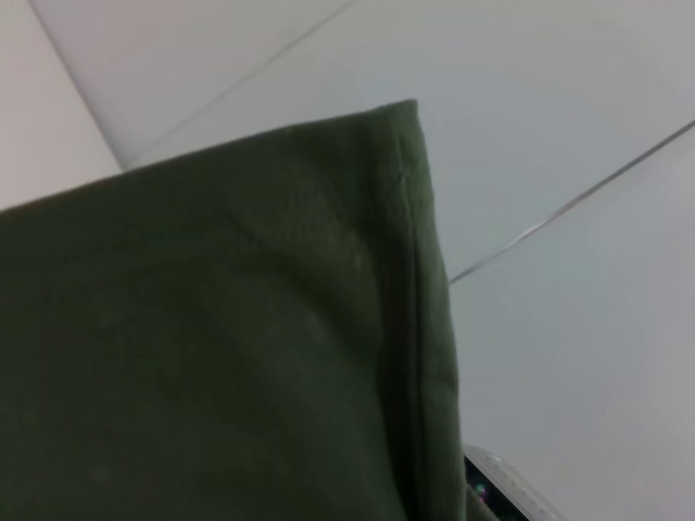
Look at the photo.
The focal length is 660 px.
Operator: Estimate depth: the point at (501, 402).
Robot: Roughly 746 millimeters.
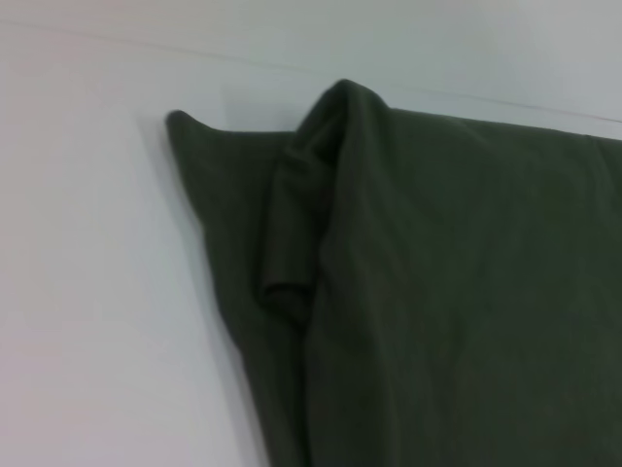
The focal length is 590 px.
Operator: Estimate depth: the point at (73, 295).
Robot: Roughly 206 millimeters.
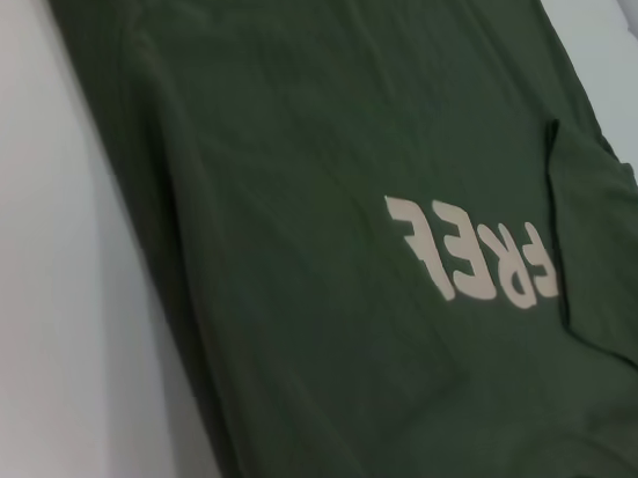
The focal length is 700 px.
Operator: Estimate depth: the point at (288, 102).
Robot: Roughly 314 millimeters.
